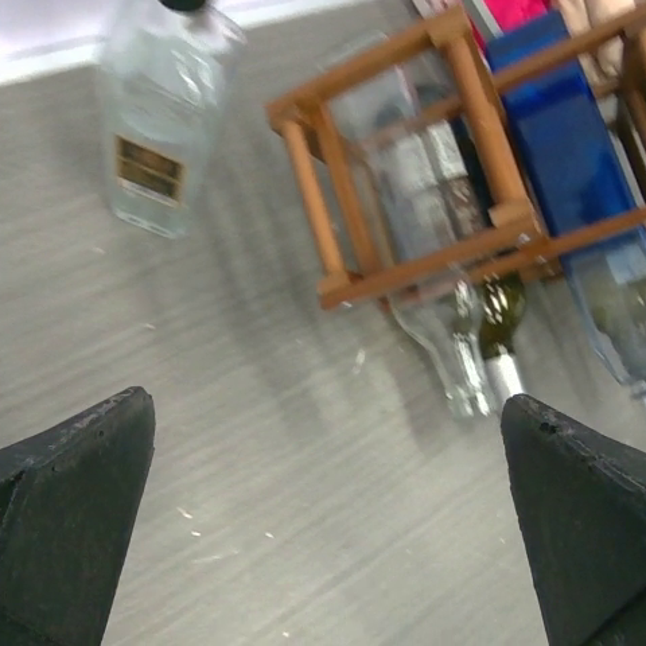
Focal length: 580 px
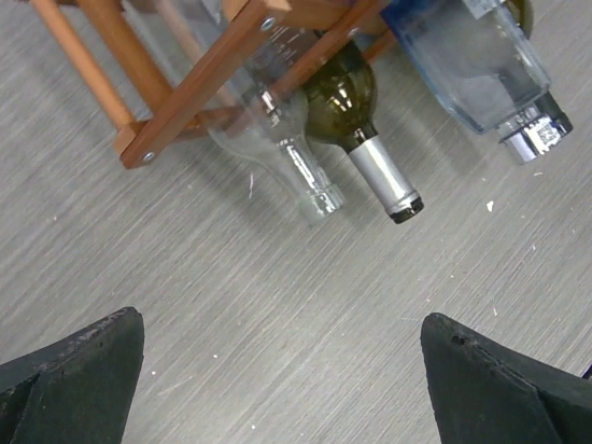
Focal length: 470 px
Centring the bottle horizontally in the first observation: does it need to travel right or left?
right
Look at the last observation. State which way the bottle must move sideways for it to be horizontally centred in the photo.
left
